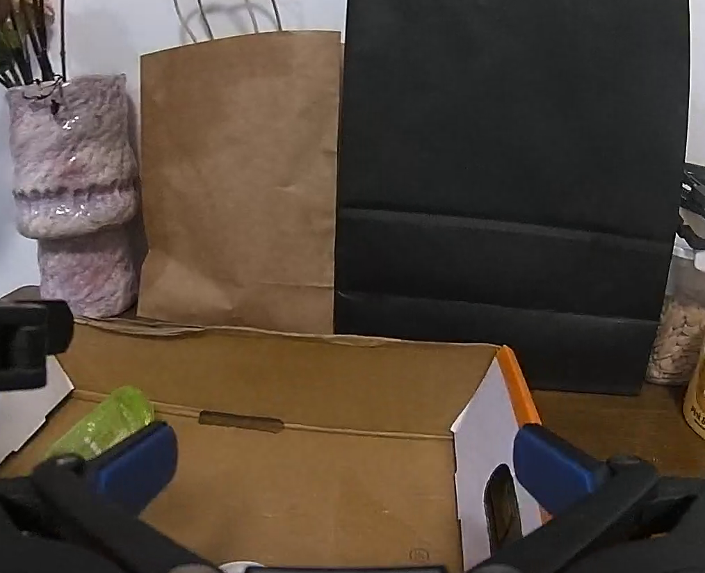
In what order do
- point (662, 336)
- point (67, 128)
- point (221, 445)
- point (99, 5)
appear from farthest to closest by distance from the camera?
point (99, 5)
point (67, 128)
point (662, 336)
point (221, 445)

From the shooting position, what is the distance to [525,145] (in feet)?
1.110

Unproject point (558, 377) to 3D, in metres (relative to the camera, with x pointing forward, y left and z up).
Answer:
(0.380, -0.163, -0.070)

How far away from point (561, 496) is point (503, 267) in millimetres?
279

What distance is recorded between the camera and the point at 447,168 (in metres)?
0.356

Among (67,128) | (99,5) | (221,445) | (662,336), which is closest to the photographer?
(221,445)

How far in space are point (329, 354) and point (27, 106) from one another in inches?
14.00

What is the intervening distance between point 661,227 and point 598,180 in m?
0.061

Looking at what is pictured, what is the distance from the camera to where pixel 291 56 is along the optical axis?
40.1cm

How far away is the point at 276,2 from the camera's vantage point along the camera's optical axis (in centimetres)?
43.7

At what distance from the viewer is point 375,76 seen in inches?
13.60

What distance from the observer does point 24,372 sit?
9.9 centimetres

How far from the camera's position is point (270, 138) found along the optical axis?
0.418m

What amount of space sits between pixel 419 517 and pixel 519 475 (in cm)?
14.9

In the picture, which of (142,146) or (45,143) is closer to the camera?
(45,143)

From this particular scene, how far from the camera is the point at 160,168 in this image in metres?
0.465

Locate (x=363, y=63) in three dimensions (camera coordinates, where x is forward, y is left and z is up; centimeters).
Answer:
(34.4, -0.8, 15.9)

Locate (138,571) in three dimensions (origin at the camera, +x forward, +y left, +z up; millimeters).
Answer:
(54, 27, -36)

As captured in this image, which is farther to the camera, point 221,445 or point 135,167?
point 135,167

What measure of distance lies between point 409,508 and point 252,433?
11.7cm

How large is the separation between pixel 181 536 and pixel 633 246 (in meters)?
0.351

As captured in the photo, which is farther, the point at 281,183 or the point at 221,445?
the point at 281,183

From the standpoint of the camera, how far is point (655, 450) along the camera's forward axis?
30.3cm
